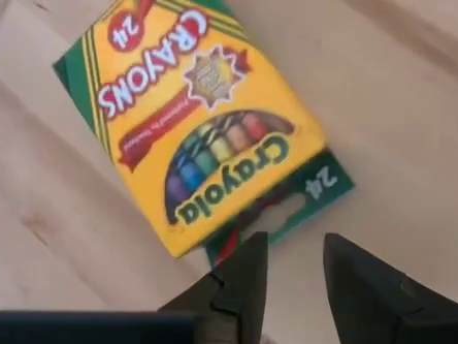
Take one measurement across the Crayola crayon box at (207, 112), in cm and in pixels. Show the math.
Physical span ≈ 7.2 cm
Edges: (117, 170), (275, 69)
Span in pixels = √((275 - 117)² + (170 - 69)²) = 188 px
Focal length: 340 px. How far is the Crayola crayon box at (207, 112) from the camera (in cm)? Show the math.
Distance = focal length · physical span / span in pixels = 340 · 7.2 / 188 = 13.0 cm
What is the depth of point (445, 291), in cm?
12.9
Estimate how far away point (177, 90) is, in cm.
12.3
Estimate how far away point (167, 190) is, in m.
0.125
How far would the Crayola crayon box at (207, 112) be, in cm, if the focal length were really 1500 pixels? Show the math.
Distance = focal length · physical span / span in pixels = 1500 · 7.2 / 188 = 57.4 cm
